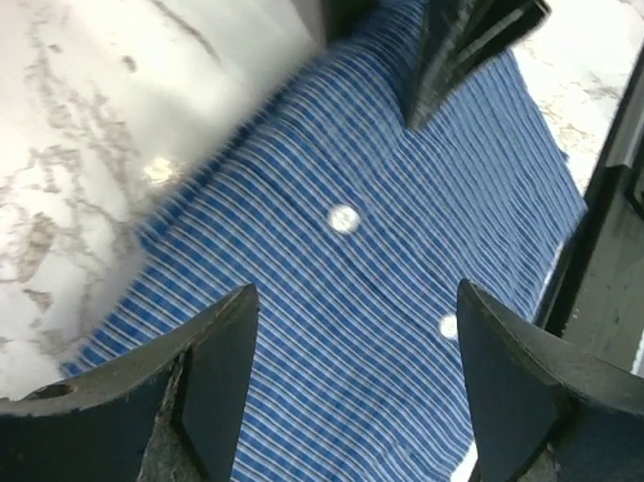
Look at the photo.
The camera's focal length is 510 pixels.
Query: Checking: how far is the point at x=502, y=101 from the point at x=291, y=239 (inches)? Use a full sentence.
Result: Between the point at x=502, y=101 and the point at x=291, y=239, the distance is 6.9 inches.
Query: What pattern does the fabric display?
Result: Thin light stripes
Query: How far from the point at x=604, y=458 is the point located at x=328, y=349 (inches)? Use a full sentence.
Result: The segment joining the point located at x=328, y=349 and the point at x=604, y=458 has a length of 7.8 inches.
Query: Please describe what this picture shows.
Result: A dark blue piece of fabric with thin light stripes and pale round buttons lies on a light, patterned surface, with black gripper parts visible at the edges of the view.
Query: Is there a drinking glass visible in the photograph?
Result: No, there is no drinking glass visible in the photograph.
